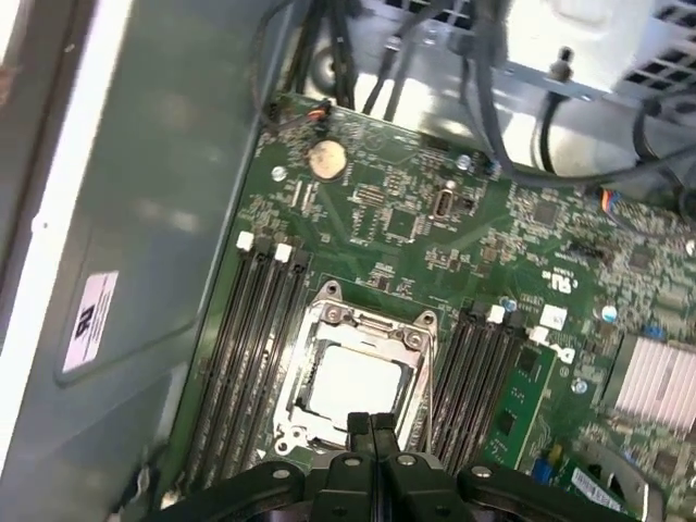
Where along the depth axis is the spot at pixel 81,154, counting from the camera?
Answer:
About 9.0 centimetres
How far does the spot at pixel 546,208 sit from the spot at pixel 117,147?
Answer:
About 20.9 centimetres
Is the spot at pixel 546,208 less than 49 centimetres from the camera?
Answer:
Yes
